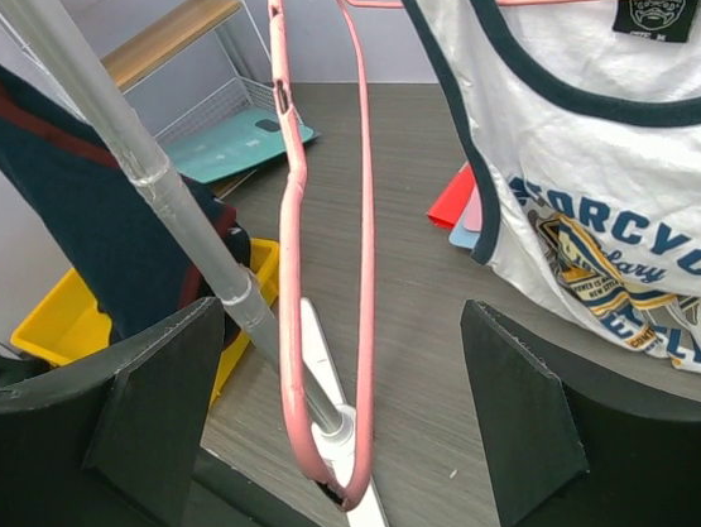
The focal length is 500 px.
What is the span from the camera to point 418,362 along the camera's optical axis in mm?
539

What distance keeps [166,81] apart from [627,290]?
0.87 metres

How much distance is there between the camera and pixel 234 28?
1024 mm

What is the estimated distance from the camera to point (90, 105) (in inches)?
8.64

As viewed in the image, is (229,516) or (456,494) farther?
(229,516)

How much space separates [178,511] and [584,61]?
302mm

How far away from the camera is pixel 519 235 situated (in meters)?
0.41

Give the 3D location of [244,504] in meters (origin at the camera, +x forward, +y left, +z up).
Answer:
(0.508, 0.108, -0.245)

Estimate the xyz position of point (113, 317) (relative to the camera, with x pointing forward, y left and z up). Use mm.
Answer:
(544, 262, -60)

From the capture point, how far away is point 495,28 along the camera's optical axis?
11.52 inches

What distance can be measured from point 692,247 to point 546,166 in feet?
0.34

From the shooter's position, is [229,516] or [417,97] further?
[417,97]

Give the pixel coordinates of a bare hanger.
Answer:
(292, 197)

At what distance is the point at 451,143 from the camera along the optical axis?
29.75 inches

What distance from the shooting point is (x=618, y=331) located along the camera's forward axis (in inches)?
17.72

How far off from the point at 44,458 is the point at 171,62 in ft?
3.32

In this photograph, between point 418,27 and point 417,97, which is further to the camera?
point 417,97

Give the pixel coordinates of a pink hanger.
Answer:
(550,0)

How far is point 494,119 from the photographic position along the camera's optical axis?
1.146 feet
